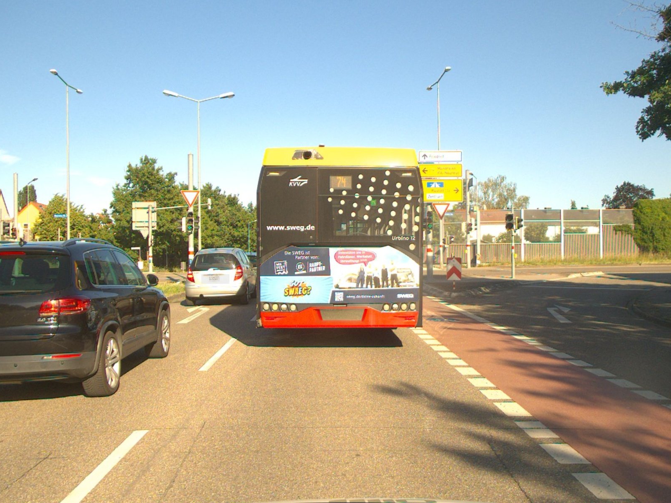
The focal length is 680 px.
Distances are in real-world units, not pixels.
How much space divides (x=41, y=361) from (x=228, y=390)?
1.98 m

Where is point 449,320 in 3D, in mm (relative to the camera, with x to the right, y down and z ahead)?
(2529, 1468, 14983)

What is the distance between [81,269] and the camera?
721 cm

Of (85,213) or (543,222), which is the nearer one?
(85,213)

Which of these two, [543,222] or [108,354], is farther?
[543,222]

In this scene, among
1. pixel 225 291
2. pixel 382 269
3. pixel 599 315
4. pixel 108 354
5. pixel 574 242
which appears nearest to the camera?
pixel 108 354

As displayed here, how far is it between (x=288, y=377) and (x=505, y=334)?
5695mm

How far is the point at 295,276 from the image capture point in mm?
10100

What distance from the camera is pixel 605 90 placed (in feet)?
47.2

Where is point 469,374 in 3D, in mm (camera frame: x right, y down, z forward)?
(1698, 1485, 8544)

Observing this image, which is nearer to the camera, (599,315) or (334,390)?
(334,390)

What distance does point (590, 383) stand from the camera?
7.97 metres

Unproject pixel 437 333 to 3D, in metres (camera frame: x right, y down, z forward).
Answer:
(1.91, 1.47, 12.67)

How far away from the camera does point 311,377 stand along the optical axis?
8.27 metres

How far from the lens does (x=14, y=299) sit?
21.0ft

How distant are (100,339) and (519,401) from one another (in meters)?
4.36

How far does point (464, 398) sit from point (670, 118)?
10294 millimetres

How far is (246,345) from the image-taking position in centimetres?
1106

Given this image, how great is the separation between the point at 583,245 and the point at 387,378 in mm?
61754

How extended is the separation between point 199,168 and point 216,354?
77.7ft

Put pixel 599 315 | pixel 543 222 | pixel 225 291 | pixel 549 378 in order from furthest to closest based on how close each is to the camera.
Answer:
1. pixel 543 222
2. pixel 225 291
3. pixel 599 315
4. pixel 549 378

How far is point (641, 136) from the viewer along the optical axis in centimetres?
1532

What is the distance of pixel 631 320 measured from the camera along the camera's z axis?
15.3 metres
